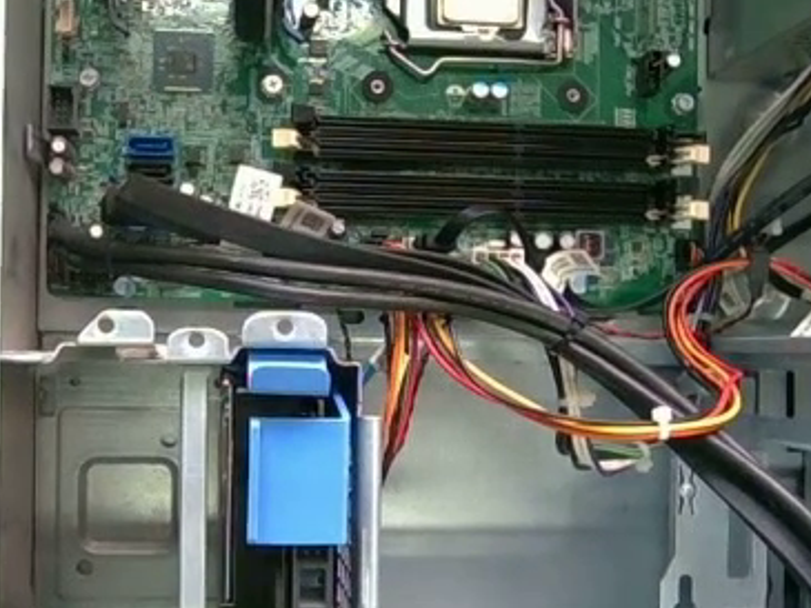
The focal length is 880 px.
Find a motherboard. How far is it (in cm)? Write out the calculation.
Location: (341, 21)
Edges: (49, 55), (696, 55)
Size in the image = 696 − 49 = 647 px
Real size ≈ 24.3 cm
Depth = focal length × real size ÷ size in the image = 880 × 24.3 ÷ 647 = 33.1 cm
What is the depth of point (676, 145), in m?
0.319
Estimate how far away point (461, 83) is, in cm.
32.7
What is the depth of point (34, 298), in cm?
30.8
